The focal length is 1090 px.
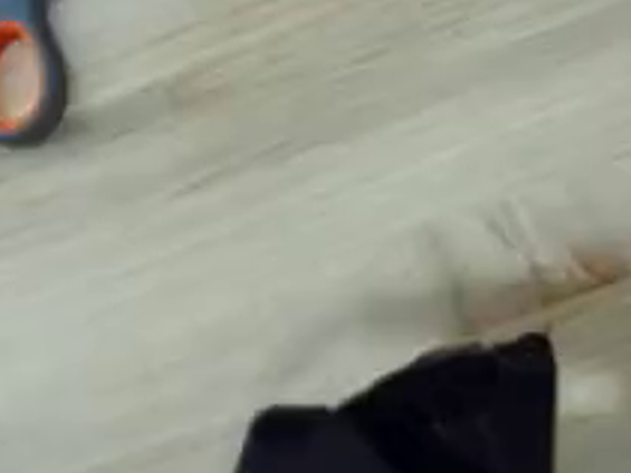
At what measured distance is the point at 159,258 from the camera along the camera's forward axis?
0.456 metres

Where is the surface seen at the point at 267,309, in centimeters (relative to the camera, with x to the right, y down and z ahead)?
(-1.8, 2.9, 44.4)

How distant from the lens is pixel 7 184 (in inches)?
18.64

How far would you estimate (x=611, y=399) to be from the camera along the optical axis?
41.0 centimetres

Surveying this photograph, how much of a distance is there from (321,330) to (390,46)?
0.387 feet

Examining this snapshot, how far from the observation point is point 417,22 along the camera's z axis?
448mm

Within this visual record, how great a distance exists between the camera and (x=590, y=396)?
1.351 feet

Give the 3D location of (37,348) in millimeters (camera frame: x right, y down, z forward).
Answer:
(-106, 45, 461)

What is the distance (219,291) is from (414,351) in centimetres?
8.1

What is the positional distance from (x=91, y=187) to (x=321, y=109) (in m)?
0.096

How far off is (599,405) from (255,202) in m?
0.159

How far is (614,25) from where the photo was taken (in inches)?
16.94

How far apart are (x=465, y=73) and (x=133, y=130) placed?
13.5 centimetres

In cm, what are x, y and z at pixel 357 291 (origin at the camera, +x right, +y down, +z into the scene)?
(1.7, 2.2, 43.7)

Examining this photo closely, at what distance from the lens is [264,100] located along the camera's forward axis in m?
0.457

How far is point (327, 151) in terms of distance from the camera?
0.448 meters

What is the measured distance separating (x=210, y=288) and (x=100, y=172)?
0.065 metres

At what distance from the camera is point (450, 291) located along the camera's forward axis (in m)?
0.430
